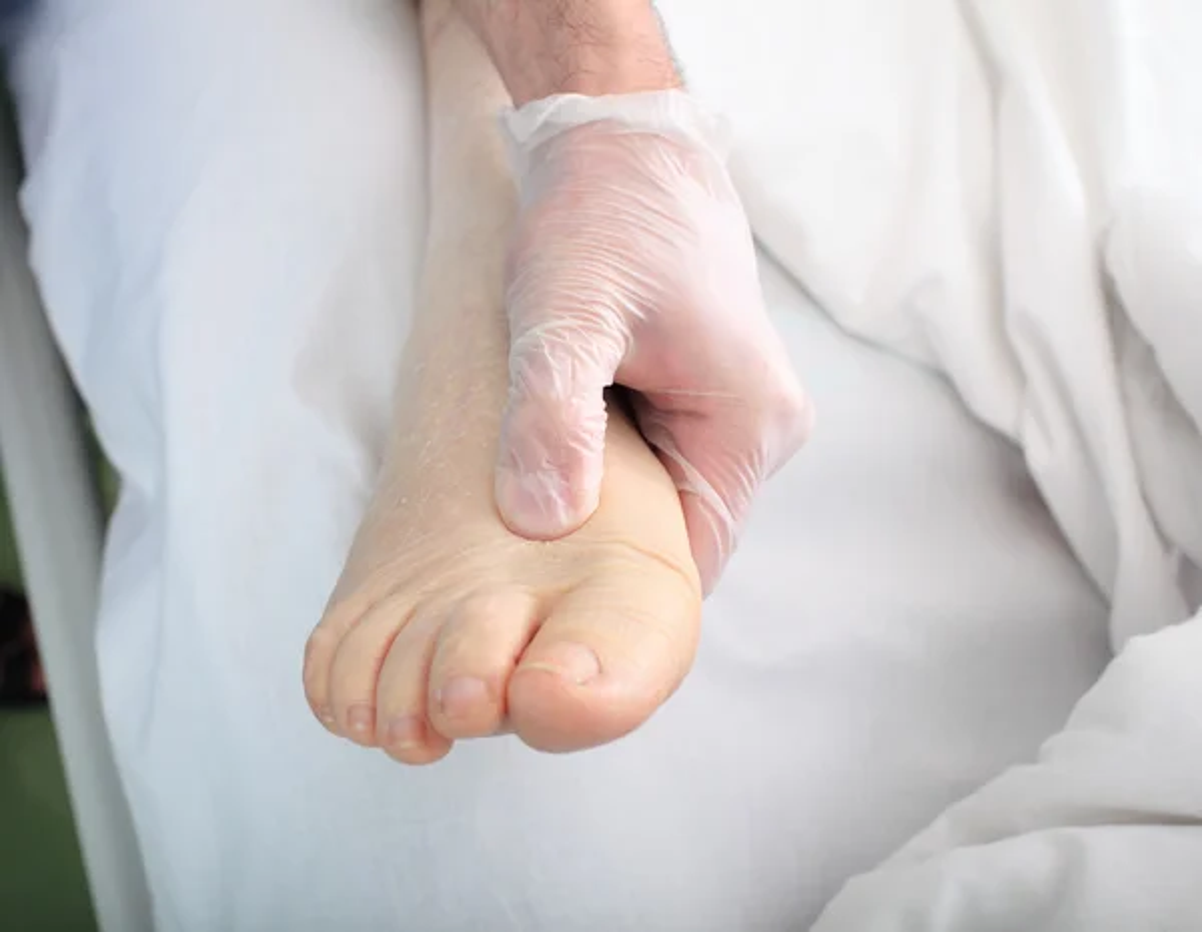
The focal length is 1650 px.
Depth-wise, the latex glove near [638, 319] or the point at [942, 177]: which comes first? Tell me briefly. Answer: The nearer one is the latex glove near [638, 319].
Give me the depth of the point at [860, 293]. Tell me briefly. Answer: Somewhere near 677 millimeters.
distance camera the point at [964, 574]
Tell me briefly. Answer: Its depth is about 637 millimeters.
Check: the point at [335, 187] nearer than 400 millimeters to camera? Answer: No.
Any idea how far the latex glove near [638, 319] is from the point at [335, 187]? Tell me briefly. Answer: roughly 180 millimeters
